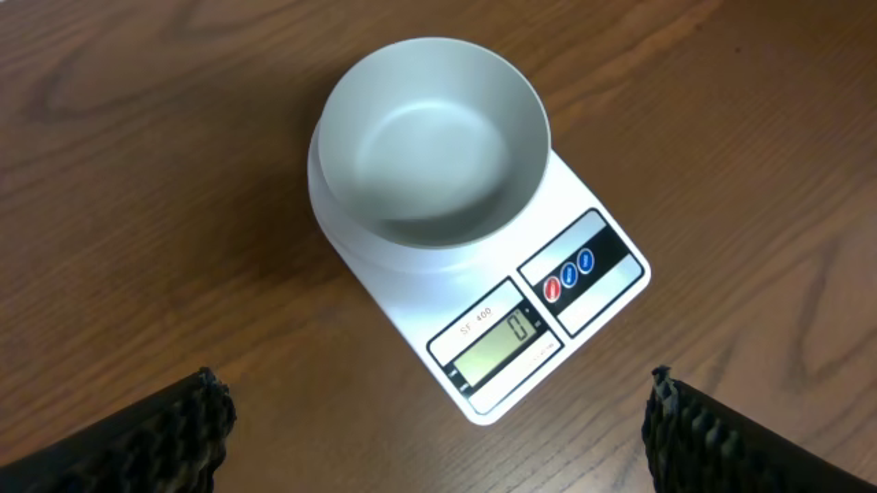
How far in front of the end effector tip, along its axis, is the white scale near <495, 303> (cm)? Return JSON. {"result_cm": 15.9}
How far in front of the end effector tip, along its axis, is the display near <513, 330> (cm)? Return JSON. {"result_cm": 15.1}
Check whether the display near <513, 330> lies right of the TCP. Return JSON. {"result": true}
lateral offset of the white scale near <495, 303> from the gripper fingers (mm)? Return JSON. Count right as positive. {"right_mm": 33}
